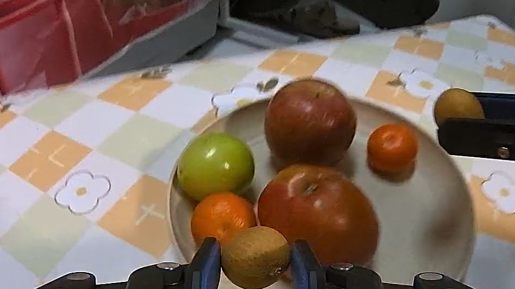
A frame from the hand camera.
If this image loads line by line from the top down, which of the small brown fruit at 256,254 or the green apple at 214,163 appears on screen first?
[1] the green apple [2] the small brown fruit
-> 1
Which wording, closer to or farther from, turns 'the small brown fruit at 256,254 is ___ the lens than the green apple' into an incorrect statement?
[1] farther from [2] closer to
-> 1
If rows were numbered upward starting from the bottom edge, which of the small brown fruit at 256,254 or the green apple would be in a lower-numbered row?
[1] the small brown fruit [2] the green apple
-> 1
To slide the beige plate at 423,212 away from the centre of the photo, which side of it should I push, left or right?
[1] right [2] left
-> 2
